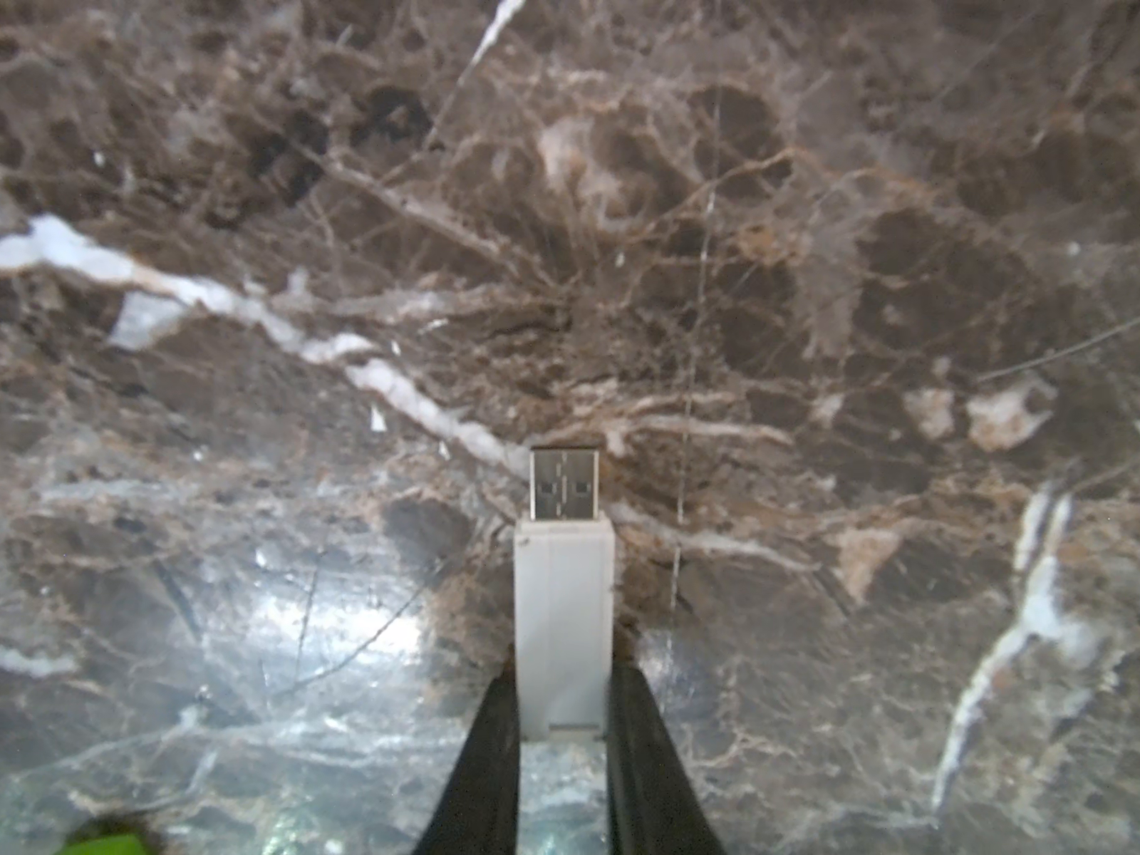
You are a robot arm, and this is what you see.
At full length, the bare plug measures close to 52 millimetres.
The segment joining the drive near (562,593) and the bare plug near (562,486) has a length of 18 millimetres.
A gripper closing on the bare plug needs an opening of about 18 millimetres.
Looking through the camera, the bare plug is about 89 millimetres away.
